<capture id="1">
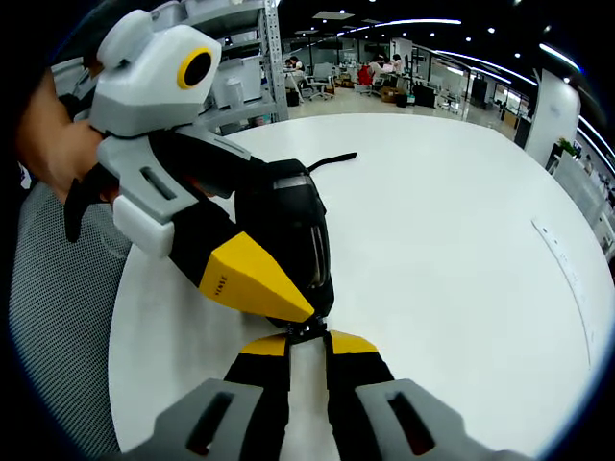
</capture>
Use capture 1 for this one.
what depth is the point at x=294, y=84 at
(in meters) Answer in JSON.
{"result_m": 2.97}
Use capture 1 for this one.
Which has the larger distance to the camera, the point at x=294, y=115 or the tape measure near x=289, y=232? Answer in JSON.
{"result": "point at x=294, y=115"}
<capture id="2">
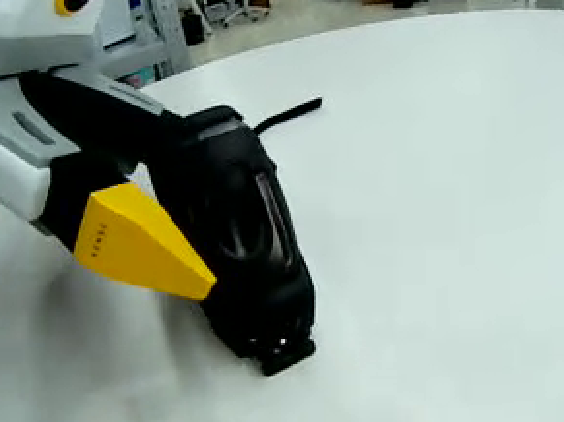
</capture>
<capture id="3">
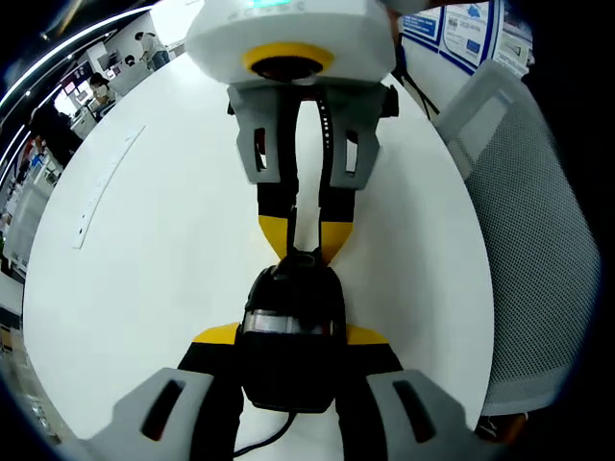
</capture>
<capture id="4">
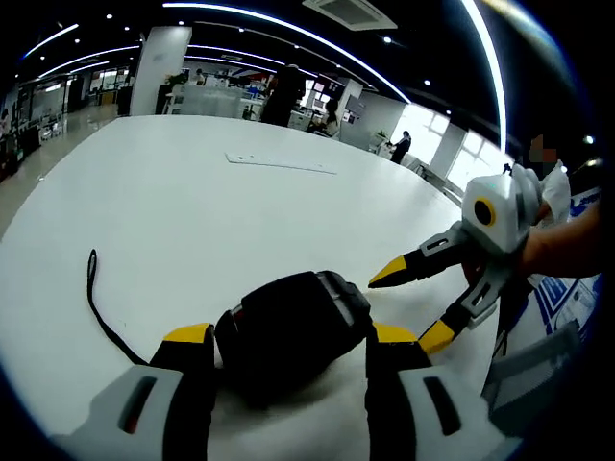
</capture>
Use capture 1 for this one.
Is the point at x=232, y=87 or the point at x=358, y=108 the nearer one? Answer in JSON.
{"result": "point at x=232, y=87"}
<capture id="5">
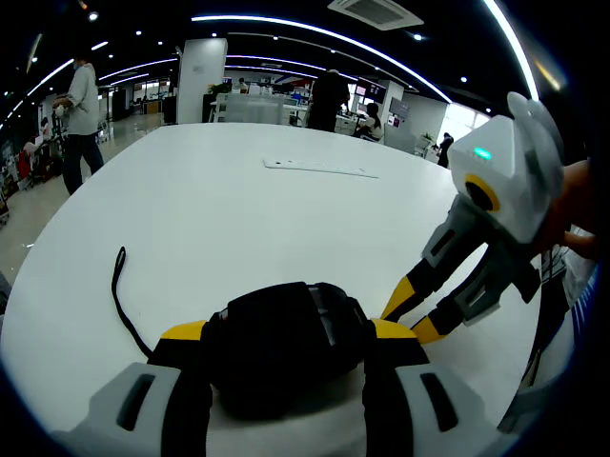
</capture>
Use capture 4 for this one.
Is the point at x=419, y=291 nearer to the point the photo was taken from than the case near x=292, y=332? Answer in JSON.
{"result": false}
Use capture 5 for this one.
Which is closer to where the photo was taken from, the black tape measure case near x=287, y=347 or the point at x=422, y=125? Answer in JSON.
{"result": "black tape measure case near x=287, y=347"}
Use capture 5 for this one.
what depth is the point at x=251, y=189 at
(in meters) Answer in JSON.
{"result_m": 0.31}
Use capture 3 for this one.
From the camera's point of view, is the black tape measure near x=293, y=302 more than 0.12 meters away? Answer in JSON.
{"result": false}
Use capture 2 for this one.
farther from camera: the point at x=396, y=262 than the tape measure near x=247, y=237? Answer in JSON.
{"result": true}
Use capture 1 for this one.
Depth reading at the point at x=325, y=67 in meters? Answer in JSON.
{"result_m": 2.98}
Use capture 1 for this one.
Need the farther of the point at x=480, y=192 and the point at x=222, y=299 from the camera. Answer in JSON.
{"result": "point at x=480, y=192"}
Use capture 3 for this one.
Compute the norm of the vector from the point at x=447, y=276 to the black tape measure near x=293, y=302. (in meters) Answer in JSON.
{"result_m": 0.16}
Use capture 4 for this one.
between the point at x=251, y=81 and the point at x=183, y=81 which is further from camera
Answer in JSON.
{"result": "point at x=251, y=81"}
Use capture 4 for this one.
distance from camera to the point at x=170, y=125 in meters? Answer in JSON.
{"result_m": 0.51}
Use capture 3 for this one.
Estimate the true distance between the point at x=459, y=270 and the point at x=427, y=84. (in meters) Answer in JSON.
{"result_m": 2.59}
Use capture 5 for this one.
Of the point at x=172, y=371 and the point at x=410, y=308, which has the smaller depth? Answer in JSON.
{"result": "point at x=172, y=371"}
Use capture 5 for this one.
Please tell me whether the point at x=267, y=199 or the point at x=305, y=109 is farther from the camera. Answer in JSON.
{"result": "point at x=305, y=109"}
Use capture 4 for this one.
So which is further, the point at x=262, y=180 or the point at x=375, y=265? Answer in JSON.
{"result": "point at x=262, y=180"}
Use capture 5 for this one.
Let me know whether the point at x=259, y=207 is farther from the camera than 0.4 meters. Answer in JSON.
{"result": false}
